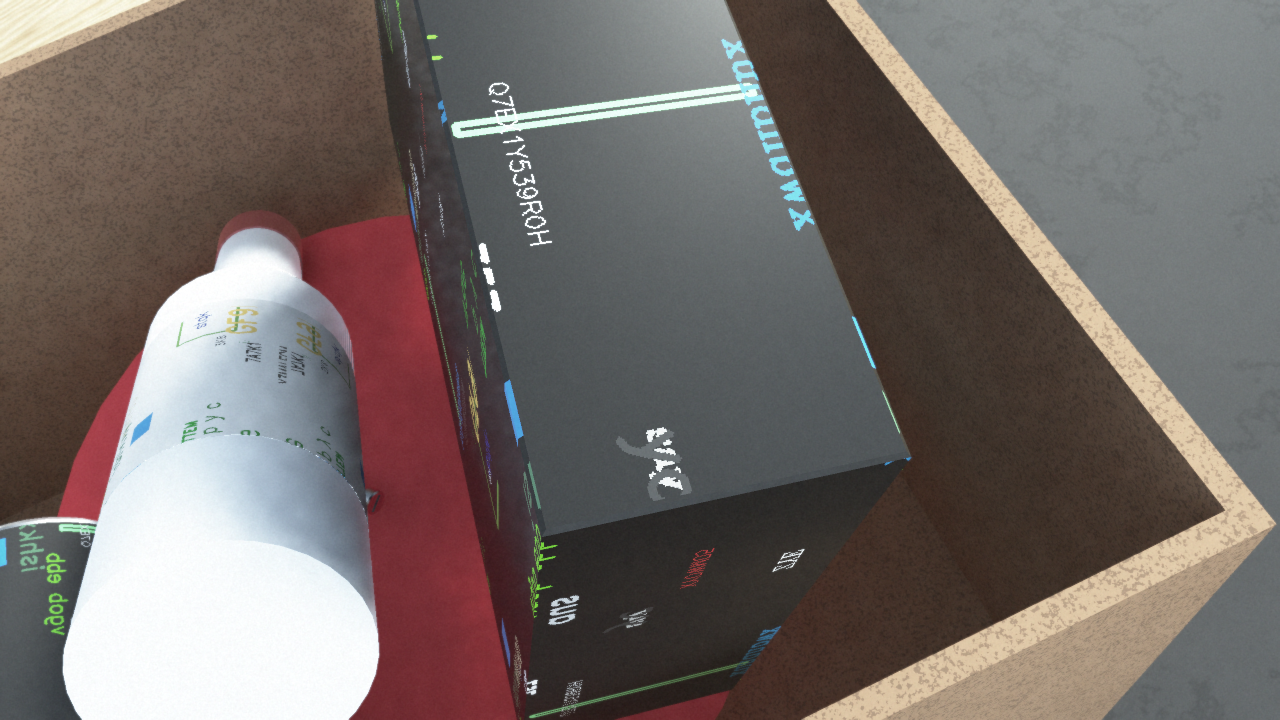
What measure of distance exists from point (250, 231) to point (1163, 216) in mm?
399

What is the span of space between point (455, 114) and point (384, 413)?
25.2cm

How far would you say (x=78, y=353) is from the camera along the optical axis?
47.7 centimetres

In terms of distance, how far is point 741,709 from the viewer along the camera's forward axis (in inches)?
17.63

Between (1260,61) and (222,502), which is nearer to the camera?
(222,502)

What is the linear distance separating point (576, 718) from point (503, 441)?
120 millimetres

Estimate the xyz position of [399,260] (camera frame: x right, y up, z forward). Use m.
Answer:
(-0.093, 0.038, 0.444)

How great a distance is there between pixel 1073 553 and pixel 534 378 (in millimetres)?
221

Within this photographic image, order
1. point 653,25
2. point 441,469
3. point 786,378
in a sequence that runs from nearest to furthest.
point 786,378
point 653,25
point 441,469

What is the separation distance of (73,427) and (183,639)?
32.9 cm

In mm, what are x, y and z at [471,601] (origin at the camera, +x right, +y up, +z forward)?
(-59, -85, 404)

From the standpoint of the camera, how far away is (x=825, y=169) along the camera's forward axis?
39.9 cm

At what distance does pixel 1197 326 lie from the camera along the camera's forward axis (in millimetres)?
500

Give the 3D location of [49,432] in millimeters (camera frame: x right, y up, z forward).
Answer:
(-261, -32, 508)

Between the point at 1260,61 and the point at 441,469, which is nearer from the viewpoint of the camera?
the point at 441,469

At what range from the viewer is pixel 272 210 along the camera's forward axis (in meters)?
0.458

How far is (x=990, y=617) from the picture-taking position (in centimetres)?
45.0

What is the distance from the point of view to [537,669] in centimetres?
23.0

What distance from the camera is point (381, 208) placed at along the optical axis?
0.482 m

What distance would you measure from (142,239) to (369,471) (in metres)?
0.129

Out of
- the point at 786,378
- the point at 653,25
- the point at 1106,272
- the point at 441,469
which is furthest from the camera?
the point at 1106,272

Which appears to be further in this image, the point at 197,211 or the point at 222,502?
the point at 197,211

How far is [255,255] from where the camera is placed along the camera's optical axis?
38.3cm
